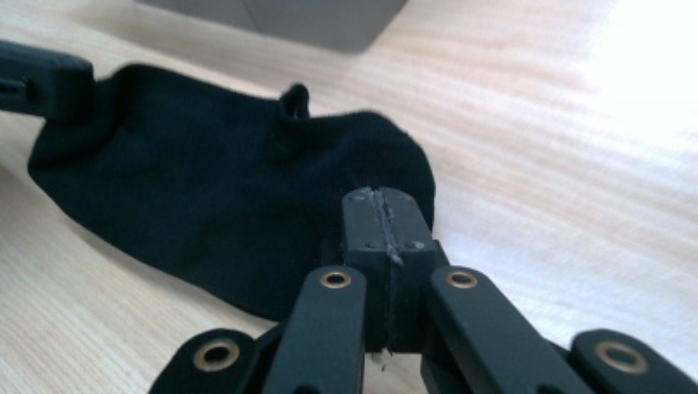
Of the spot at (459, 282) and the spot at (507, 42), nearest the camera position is the spot at (459, 282).
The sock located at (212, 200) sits 17 cm from the camera.
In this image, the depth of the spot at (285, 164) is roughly 17 cm.
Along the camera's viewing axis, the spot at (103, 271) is 16 cm out.
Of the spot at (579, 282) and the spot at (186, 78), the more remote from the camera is the spot at (186, 78).
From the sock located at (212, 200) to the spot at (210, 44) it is 12 cm.
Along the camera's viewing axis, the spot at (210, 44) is 24 cm out.
